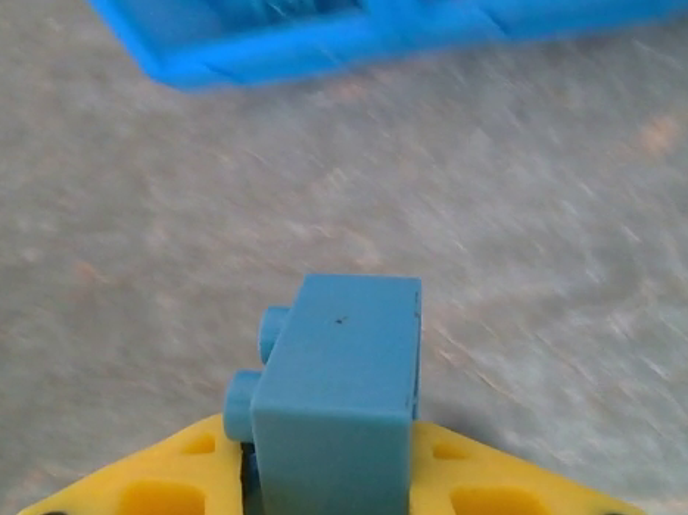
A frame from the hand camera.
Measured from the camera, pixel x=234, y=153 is 14.5 inches away.
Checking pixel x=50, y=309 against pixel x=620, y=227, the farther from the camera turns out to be pixel x=50, y=309.
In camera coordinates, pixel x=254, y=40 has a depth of 11.6 inches.
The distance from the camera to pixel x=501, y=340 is 11.8 inches.
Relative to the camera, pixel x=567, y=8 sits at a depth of 9.3 inches.
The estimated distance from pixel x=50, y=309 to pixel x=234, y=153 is 7.8 inches.
